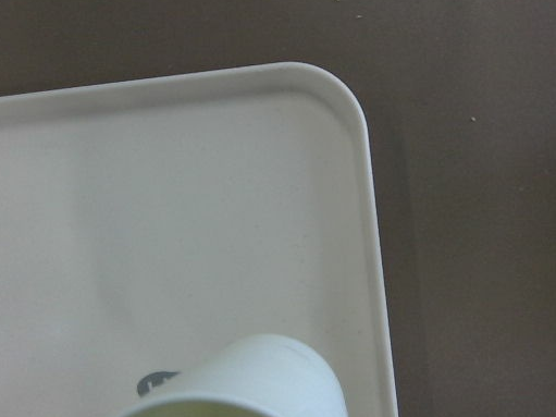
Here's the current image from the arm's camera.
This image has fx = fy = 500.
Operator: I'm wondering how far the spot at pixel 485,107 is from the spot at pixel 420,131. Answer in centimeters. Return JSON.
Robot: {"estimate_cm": 3.1}
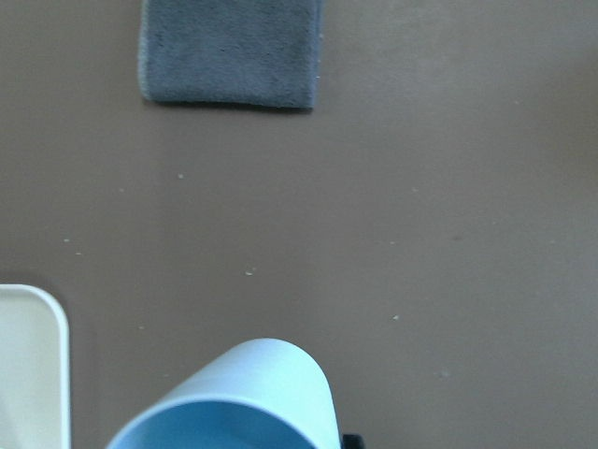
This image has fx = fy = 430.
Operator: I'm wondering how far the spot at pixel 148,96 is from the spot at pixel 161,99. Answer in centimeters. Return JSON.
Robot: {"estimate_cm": 0.9}
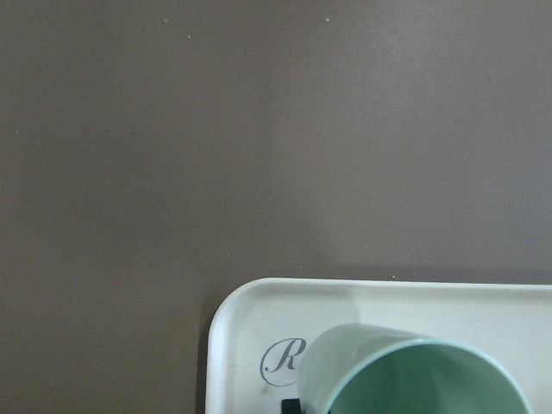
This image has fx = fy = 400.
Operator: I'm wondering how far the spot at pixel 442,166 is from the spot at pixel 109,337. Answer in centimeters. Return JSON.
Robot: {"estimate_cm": 22.4}
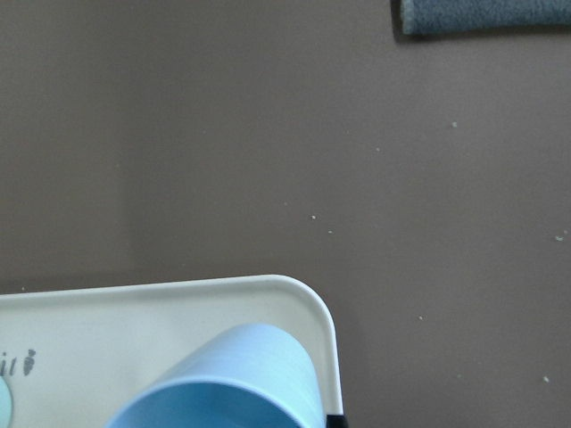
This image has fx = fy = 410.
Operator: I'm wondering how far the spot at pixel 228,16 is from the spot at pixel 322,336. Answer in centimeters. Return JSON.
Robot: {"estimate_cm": 20.2}
